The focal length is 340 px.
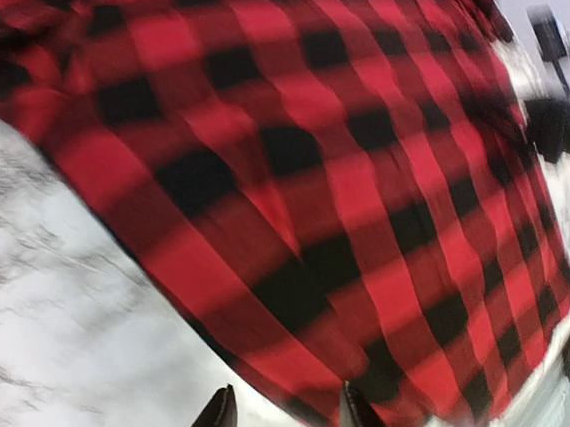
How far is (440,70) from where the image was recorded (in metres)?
0.30

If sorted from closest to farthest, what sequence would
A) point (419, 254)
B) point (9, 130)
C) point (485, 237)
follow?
point (9, 130), point (419, 254), point (485, 237)

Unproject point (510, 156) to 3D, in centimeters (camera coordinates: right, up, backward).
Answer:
(25.0, 6.6, -31.5)

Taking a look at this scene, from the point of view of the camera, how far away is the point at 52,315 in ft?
0.51

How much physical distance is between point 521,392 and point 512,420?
33 mm

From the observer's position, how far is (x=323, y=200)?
0.705 ft

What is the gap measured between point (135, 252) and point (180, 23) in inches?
6.37

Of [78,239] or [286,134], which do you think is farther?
[286,134]

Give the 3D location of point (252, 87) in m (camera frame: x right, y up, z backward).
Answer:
(-0.022, 0.086, -0.218)

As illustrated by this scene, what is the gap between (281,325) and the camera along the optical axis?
188 millimetres

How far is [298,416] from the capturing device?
0.619 feet

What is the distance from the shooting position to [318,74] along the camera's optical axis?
23.9cm

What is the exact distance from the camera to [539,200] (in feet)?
1.07

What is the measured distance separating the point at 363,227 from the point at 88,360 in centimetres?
19.2

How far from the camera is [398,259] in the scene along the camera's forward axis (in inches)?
9.01

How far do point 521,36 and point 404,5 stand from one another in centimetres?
32.1

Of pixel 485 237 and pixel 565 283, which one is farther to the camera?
pixel 565 283

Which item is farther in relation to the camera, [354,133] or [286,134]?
[354,133]

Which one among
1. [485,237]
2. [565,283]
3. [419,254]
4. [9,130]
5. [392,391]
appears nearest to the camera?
[9,130]

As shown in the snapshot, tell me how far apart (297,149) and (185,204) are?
0.08 m

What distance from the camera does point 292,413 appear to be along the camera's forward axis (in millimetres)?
188

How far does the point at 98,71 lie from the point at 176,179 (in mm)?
91

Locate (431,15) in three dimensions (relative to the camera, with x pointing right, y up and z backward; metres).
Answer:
(0.168, 0.230, -0.320)
